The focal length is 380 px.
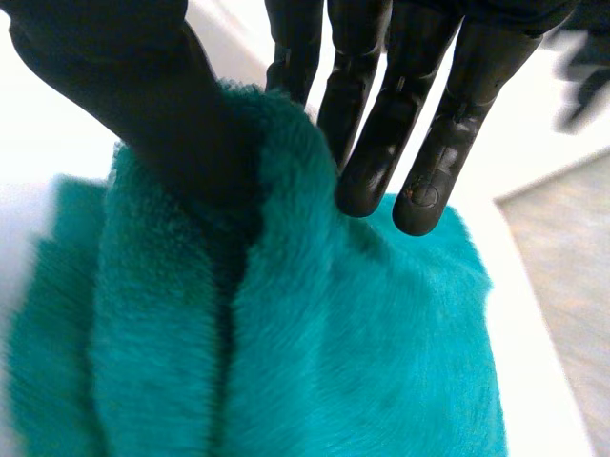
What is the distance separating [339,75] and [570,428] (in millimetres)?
615

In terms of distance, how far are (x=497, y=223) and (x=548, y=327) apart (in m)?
0.214

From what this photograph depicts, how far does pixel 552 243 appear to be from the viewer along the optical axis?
0.725 metres

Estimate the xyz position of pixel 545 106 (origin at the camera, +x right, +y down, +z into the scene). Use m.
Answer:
(0.435, -0.213, 0.663)

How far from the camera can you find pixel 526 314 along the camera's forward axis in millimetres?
618

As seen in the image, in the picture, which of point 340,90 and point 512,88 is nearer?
point 340,90

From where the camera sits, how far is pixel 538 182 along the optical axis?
0.797 m

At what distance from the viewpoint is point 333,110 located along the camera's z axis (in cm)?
14.4

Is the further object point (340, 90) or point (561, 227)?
point (561, 227)

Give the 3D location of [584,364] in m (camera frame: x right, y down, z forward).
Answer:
(0.451, 0.221, 0.592)

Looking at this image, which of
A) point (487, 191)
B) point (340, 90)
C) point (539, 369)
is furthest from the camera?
point (487, 191)

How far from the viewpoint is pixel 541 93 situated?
0.646 meters

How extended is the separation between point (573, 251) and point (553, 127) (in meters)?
0.235

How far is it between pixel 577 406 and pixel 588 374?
53 millimetres

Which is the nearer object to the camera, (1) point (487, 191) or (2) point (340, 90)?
(2) point (340, 90)

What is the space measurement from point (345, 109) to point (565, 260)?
0.733 m

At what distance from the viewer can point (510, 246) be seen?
29.55 inches

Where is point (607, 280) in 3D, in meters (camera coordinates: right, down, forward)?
(0.516, 0.093, 0.627)

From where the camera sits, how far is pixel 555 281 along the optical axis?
2.251 ft

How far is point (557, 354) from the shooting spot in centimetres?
62.2

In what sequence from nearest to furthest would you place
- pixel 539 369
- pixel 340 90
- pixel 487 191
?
pixel 340 90
pixel 539 369
pixel 487 191

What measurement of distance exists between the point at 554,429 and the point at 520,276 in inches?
11.49

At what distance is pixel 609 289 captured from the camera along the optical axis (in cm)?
62.0
